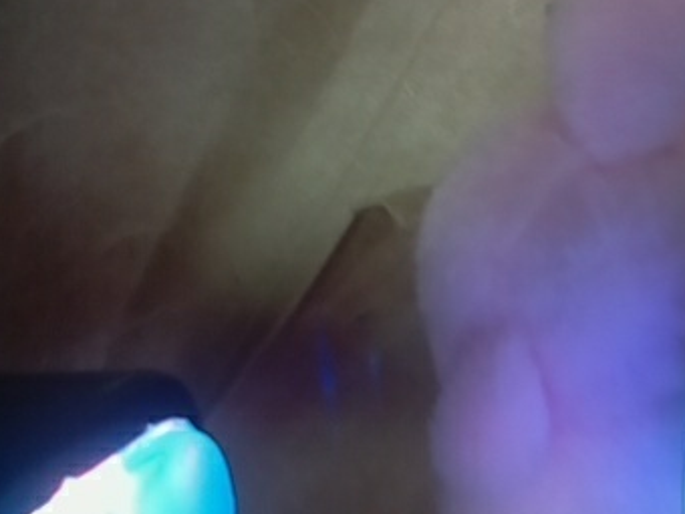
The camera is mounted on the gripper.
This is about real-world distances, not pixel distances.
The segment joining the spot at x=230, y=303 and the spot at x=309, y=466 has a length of 3.0 centimetres.
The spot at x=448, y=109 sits 9.9 centimetres from the camera.
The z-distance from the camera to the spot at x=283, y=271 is 10.7 centimetres.
